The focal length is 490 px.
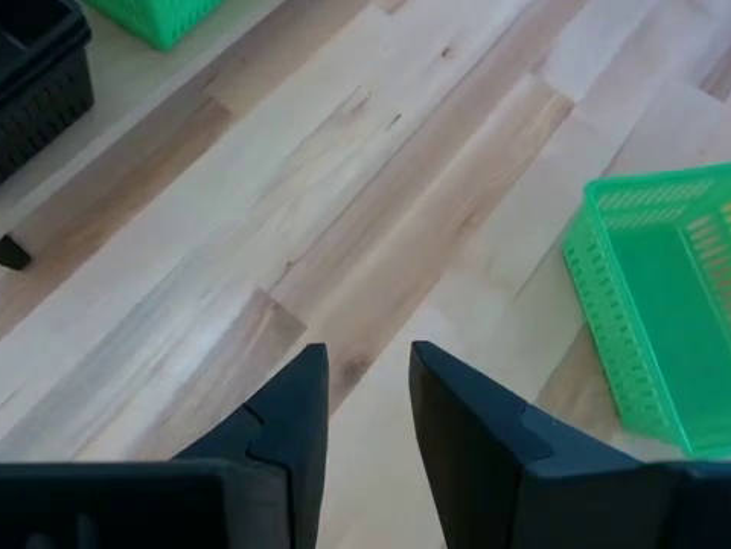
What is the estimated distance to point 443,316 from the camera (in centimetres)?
31.1

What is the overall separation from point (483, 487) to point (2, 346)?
0.298 meters

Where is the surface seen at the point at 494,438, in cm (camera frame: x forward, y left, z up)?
(6.6, -1.7, -2.2)

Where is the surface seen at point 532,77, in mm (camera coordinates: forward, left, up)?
(389, -126, 150)

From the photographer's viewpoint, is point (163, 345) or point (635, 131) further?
point (635, 131)

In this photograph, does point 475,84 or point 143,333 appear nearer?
point 143,333

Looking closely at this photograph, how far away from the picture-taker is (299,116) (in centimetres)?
34.6

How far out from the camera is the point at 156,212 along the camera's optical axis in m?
0.306

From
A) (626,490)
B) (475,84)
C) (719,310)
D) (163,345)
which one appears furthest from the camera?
(475,84)

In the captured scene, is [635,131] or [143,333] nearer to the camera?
[143,333]

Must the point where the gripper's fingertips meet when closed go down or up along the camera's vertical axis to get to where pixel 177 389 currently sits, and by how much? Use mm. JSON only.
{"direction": "down", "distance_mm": 45}

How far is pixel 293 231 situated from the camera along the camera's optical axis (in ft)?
1.036

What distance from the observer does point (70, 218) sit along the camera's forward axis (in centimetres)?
29.6

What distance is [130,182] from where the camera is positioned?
1.019 ft

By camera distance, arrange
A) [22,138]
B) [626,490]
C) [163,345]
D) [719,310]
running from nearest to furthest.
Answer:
[626,490] < [22,138] < [163,345] < [719,310]

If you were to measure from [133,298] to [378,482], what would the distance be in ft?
0.586

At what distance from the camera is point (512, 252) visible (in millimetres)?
334

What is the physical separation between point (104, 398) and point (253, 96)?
8.78 inches

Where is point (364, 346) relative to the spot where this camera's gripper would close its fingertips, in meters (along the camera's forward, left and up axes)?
(0.187, 0.002, -0.023)

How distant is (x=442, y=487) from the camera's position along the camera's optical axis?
0.087 meters

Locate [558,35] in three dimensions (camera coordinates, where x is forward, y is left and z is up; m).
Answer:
(0.407, -0.152, 0.190)

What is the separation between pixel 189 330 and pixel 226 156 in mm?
121

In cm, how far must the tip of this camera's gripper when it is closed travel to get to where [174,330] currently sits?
20.8

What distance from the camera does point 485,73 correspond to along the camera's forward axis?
0.383 m

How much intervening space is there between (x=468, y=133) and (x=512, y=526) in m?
0.331

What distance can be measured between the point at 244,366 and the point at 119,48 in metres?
0.209

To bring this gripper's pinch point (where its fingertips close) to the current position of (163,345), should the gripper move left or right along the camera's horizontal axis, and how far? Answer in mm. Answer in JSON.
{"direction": "left", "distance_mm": 119}
